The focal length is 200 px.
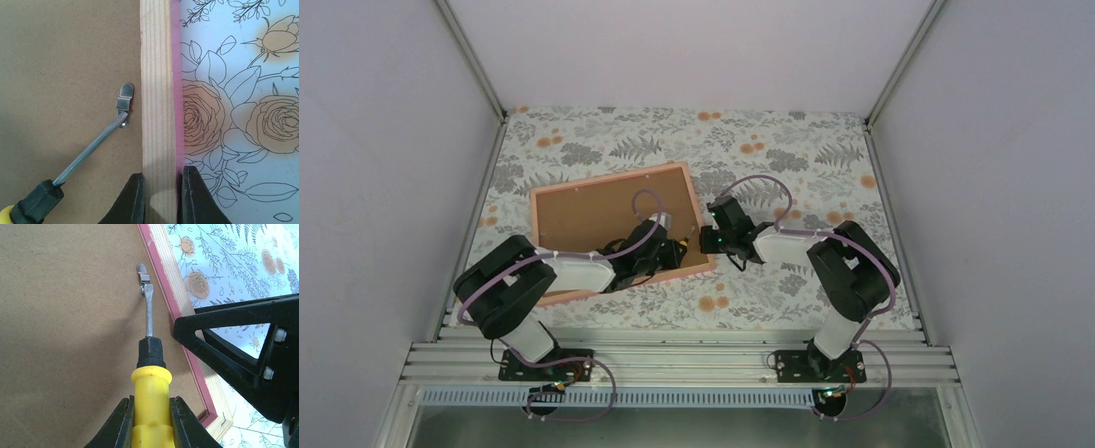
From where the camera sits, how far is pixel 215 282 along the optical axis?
207 mm

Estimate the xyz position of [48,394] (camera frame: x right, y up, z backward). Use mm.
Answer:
(-50, -29, -99)

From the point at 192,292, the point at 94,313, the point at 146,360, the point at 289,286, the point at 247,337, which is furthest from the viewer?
the point at 289,286

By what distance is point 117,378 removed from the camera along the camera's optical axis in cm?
12.2

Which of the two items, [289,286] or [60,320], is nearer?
[60,320]

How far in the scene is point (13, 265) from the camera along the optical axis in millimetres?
97

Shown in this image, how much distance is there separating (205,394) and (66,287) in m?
0.126

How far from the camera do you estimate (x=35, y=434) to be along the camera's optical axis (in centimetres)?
9.4

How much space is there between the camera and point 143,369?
90 millimetres

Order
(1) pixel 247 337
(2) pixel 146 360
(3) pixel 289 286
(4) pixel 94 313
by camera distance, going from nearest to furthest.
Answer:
(2) pixel 146 360 < (4) pixel 94 313 < (1) pixel 247 337 < (3) pixel 289 286

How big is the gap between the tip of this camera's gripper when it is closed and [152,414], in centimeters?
2.3

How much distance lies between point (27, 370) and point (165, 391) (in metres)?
0.066

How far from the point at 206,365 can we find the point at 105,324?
86 mm

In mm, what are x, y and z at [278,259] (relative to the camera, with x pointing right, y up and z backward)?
(203, 120, -317)

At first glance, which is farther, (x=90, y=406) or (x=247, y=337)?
(x=247, y=337)

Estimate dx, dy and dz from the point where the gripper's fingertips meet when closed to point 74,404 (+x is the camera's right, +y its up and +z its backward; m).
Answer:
(-0.041, -0.002, -0.010)

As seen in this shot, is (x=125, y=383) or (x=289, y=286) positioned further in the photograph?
(x=289, y=286)

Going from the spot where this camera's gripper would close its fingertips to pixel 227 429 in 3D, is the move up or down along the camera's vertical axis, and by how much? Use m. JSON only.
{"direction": "down", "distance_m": 0.042}

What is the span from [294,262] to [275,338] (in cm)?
34.9

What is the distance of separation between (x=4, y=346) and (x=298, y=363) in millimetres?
136

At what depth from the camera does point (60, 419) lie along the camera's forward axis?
10.1 centimetres

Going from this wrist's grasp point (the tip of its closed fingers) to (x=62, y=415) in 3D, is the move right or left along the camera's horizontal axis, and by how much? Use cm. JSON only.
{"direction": "left", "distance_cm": 4.5}

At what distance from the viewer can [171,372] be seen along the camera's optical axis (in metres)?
0.150

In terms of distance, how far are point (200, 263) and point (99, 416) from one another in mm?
165

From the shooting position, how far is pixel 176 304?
5.79 inches

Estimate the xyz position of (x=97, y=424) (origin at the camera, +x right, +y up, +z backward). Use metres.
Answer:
(-0.029, -0.049, -0.111)

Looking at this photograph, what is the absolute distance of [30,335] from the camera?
97 mm
